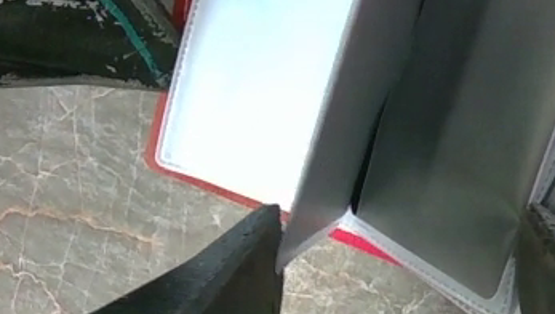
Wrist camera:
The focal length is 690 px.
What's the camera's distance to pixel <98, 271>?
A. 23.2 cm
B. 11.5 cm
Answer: A. 23.2 cm
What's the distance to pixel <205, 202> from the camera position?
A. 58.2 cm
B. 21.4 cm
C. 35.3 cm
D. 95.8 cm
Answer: B. 21.4 cm
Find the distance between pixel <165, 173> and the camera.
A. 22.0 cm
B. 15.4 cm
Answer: A. 22.0 cm
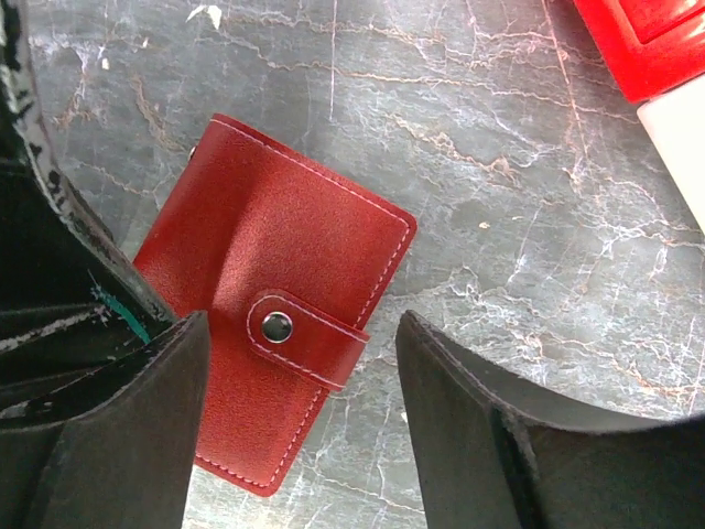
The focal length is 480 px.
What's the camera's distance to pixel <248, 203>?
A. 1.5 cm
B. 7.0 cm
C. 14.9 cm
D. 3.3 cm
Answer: C. 14.9 cm
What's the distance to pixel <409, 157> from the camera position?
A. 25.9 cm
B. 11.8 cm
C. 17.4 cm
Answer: C. 17.4 cm
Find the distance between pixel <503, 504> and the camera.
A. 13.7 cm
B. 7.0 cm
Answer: B. 7.0 cm
